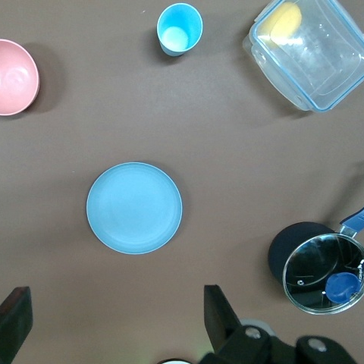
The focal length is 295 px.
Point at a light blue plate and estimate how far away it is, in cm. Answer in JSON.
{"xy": [133, 207], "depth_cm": 63.3}
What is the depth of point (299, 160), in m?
0.606
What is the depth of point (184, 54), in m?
0.573
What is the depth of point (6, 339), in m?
0.120
